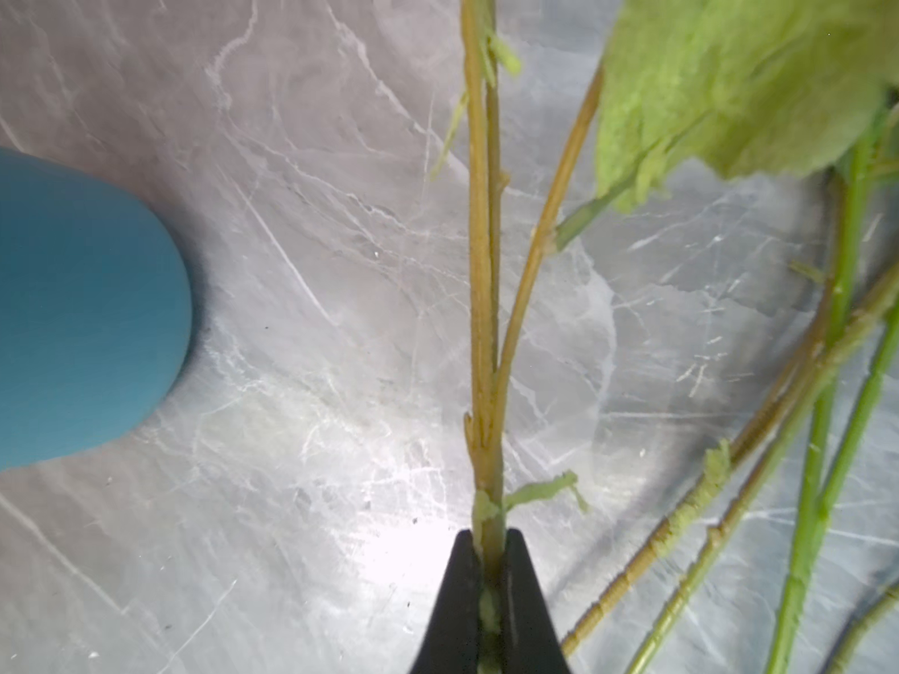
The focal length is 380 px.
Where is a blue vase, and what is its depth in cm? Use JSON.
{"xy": [72, 278], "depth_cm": 11.0}
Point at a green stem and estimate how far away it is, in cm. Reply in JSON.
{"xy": [842, 280], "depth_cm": 13.0}
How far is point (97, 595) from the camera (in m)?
0.162
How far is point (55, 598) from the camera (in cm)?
16.3
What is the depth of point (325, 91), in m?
0.154
